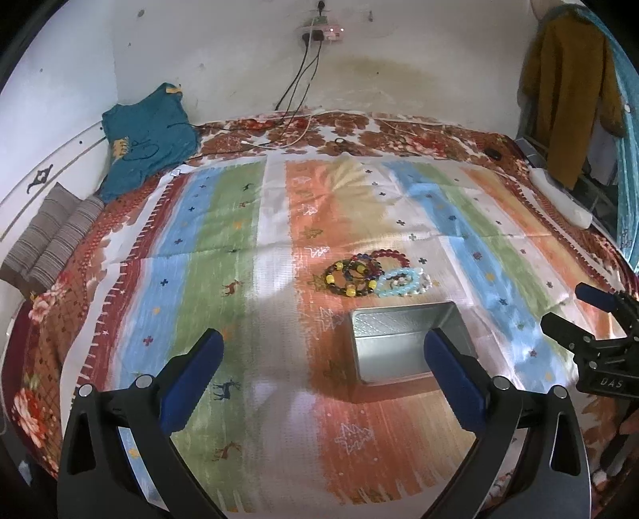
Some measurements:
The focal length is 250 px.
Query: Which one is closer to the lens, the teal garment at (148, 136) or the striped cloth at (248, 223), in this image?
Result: striped cloth
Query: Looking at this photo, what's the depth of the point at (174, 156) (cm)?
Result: 68.9
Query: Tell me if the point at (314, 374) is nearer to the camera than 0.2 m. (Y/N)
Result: N
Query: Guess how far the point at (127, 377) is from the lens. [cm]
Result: 22.9
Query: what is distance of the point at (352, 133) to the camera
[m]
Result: 0.860
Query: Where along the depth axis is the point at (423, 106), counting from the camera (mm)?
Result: 926
